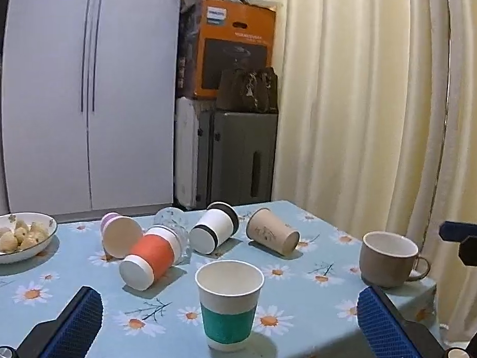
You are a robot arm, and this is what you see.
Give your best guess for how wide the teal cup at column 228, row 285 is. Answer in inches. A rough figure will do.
Roughly 2 inches
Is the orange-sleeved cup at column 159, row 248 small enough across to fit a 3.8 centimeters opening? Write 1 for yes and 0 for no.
0
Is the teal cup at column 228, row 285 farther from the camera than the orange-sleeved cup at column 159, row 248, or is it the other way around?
The orange-sleeved cup
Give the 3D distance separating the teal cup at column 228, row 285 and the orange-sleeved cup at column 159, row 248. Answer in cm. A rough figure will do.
Roughly 15 centimeters
